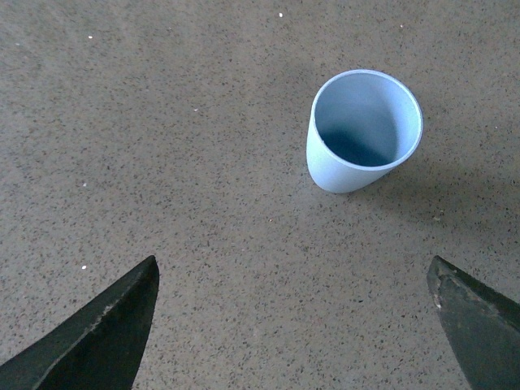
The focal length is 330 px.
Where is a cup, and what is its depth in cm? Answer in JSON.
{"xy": [366, 126], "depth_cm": 28.9}
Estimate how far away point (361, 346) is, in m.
0.279
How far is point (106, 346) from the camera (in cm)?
7.1
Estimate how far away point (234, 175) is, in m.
0.325
